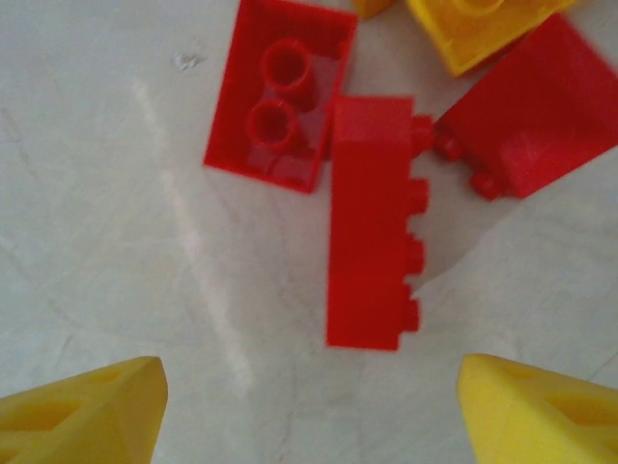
In image pixels, stepping by dx = x of the long red brick at 367,223 minus x of the red slope brick at 532,107 moves you which way, right or left?
Left.
If someone named the wrong side of the red slope brick at 532,107 for the upturned red brick at 280,92 from the camera's view, which side would a correction say: right or left?
Left.
